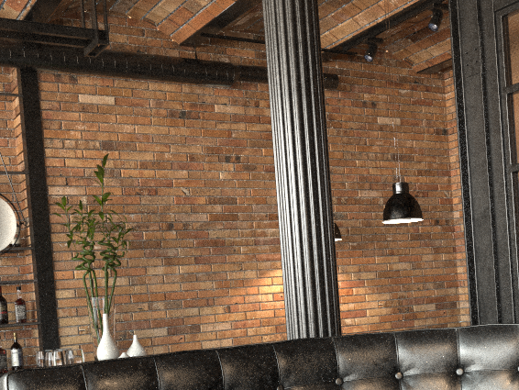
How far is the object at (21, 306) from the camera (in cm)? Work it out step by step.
Edge pixels: (19, 286), (20, 322)
Physical span ≈ 28.2 cm
Span in pixels = √((20 - 19)² + (322 - 286)²) = 36 px
Focal length ≈ 810 px
Depth = focal length · physical span / span in pixels = 810 · 28.2 / 36 = 634.5 cm
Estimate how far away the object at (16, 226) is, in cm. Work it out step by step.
Edge pixels: (17, 212), (13, 246)
Physical span ≈ 26.7 cm
Span in pixels = √((17 - 13)² + (246 - 212)²) = 34 px
Depth = focal length · physical span / span in pixels = 810 · 26.7 / 34 = 636.1 cm
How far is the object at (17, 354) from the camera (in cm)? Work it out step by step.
Edge pixels: (14, 332), (17, 370)
Physical span ≈ 29.0 cm
Span in pixels = √((17 - 14)² + (370 - 332)²) = 38 px
Depth = focal length · physical span / span in pixels = 810 · 29.0 / 38 = 618.2 cm
